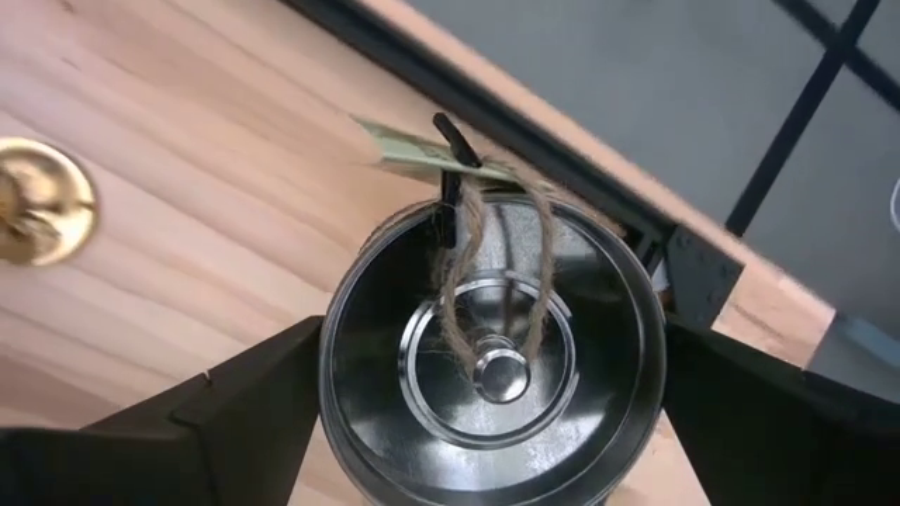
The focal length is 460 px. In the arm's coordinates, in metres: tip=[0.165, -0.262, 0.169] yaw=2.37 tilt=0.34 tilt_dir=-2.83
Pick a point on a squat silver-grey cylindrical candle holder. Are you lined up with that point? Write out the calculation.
Squat silver-grey cylindrical candle holder: at (492, 359)
Spot straight below the gripper: (489, 332)
Error right in the image ≈ -0.005 m
Error up in the image ≈ -0.001 m
Image right, in the arm's axes = (cos(yaw), sin(yaw)) = (cos(2.37), sin(2.37)) = (-0.717, 0.697)
Image up, in the arm's axes = (-sin(yaw), cos(yaw)) = (-0.697, -0.717)
Move = error right × image right + error up × image up = -0.005 × (-0.717, 0.697) + (-0.001) × (-0.697, -0.717) = (0.004, -0.003) m
Target = tip + move = (0.165, -0.262) + (0.004, -0.003) = (0.169, -0.265) m
Distance to move = √(0.004² + (-0.003)²) = 0.005 m
Lined up (within 0.02 m)? 0.005 < 0.02, so yes
